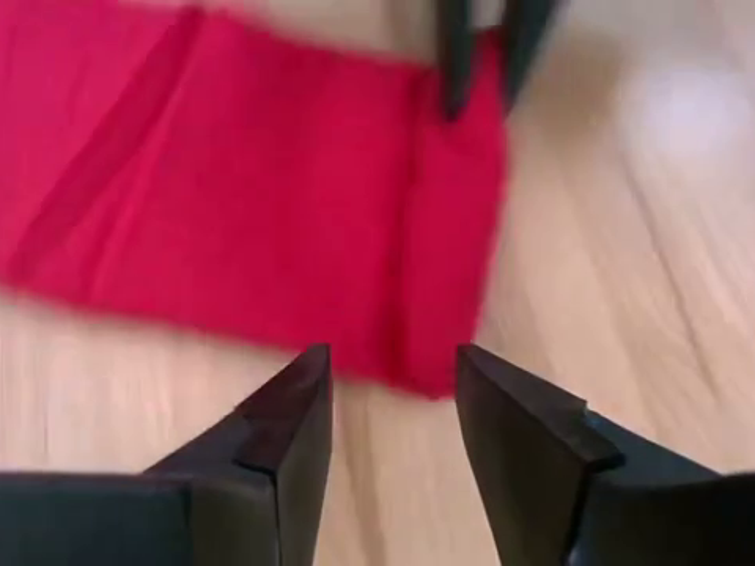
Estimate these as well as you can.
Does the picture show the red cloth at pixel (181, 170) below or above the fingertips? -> above
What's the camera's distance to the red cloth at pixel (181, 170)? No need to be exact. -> 178 mm
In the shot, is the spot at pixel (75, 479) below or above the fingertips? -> below
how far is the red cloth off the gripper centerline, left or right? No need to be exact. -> 69 mm to the left
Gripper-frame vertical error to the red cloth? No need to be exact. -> 34 mm up
